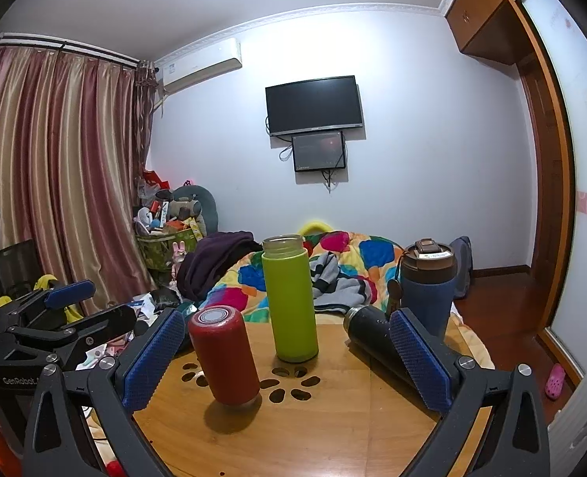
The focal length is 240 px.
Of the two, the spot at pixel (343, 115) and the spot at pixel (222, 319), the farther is the spot at pixel (343, 115).
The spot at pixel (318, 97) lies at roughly 1.70 m from the camera.
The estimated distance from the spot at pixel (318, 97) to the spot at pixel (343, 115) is 0.25 m.
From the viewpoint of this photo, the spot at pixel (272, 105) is 1.79 m away.
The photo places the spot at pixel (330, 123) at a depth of 1.74 m.
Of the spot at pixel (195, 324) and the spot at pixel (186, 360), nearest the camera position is the spot at pixel (195, 324).
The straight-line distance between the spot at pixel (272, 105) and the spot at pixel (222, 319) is 1.97 m.
